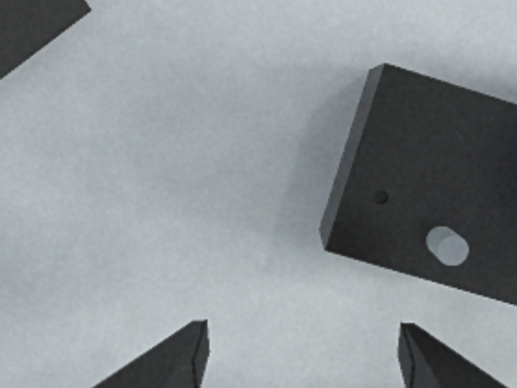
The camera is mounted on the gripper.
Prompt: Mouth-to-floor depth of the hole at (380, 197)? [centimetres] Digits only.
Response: 0.3

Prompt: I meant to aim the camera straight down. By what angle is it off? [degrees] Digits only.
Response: 10

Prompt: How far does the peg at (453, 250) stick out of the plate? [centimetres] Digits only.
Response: 1.3

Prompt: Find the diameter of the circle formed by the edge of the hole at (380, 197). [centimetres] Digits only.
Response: 0.5

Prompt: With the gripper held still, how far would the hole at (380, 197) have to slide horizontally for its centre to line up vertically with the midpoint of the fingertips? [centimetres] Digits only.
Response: 4.4

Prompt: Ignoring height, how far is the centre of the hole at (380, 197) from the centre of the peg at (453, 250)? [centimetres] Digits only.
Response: 2.6

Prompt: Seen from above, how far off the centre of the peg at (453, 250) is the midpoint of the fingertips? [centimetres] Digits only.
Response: 5.2

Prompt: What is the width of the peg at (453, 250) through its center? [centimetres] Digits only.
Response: 1.0

